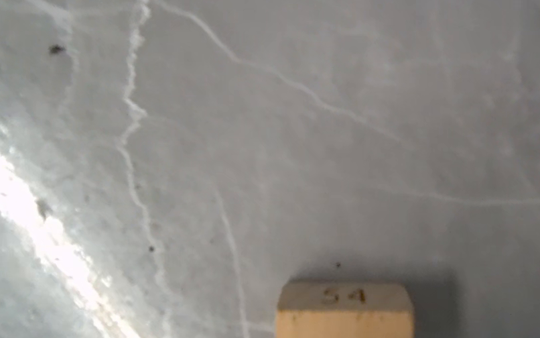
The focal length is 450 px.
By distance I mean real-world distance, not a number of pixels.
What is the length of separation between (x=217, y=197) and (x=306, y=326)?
0.029 meters

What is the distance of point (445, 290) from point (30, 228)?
0.275 ft

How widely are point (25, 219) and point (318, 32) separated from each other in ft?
0.220

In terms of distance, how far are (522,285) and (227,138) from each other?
64mm

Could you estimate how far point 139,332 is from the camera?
95 mm

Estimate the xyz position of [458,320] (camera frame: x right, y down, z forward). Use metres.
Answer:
(0.038, 0.029, 0.086)

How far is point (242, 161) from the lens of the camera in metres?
0.089

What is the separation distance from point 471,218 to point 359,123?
28mm

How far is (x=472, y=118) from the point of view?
8.2 cm

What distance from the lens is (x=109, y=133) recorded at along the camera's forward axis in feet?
0.300

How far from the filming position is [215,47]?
0.287 ft

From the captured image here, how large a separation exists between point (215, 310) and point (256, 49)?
4.9cm

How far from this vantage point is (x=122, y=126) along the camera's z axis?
0.299 ft

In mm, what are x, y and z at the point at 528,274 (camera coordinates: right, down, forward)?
(52, 20, 84)

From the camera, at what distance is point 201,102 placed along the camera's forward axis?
0.291 ft

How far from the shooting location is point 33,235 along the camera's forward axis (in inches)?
3.75

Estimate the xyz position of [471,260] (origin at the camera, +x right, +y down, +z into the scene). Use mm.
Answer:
(40, 17, 85)

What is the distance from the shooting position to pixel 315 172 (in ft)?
0.286
